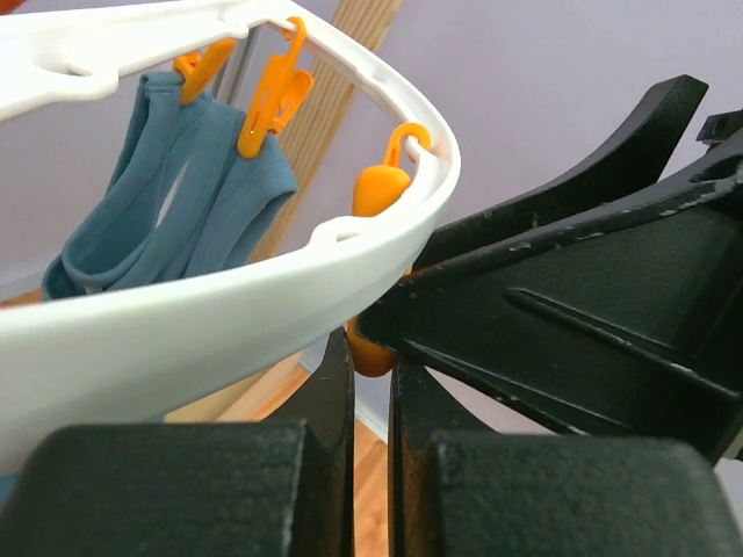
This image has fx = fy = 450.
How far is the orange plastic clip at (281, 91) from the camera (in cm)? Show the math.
Physical size ≈ 2.1 cm
Edges: (260, 81), (302, 101)
Size in the image = √((302 - 260)² + (101 - 81)²) = 47 px
Distance = focal length · physical size / size in the image = 450 · 2.1 / 47 = 20.1 cm
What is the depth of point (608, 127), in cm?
45.1
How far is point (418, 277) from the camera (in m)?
0.103
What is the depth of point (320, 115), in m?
0.500
